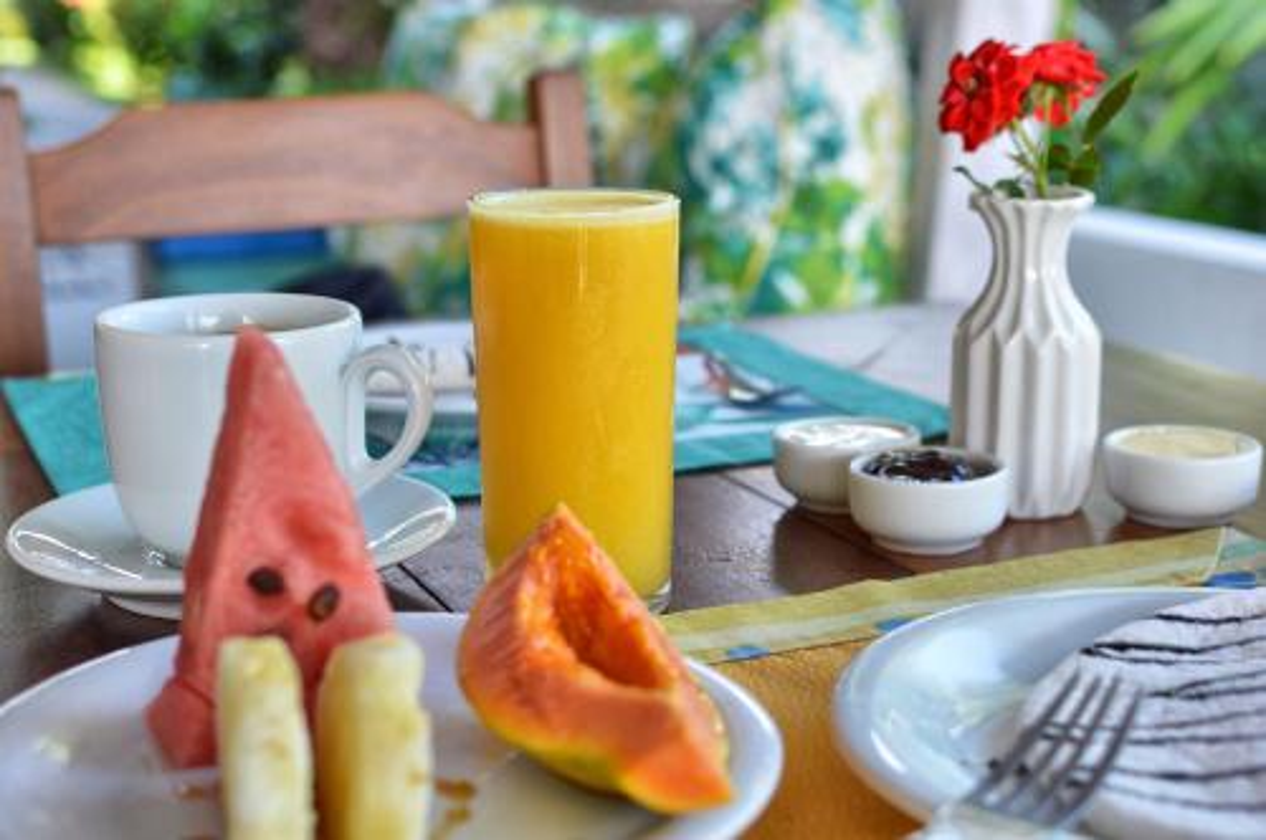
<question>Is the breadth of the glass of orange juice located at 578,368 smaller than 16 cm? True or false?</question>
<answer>true</answer>
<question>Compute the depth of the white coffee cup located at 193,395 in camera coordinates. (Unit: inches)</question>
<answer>Depth: 32.8 in.</answer>
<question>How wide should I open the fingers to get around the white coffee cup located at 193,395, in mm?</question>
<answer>The white coffee cup located at 193,395: about 90 mm.</answer>
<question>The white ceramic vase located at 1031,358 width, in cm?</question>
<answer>I'd estimate 5.6 cm.</answer>
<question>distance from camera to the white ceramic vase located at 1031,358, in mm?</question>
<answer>That's 974 mm.</answer>
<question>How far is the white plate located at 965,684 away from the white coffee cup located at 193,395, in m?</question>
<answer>My estimate is 0.271 m.</answer>
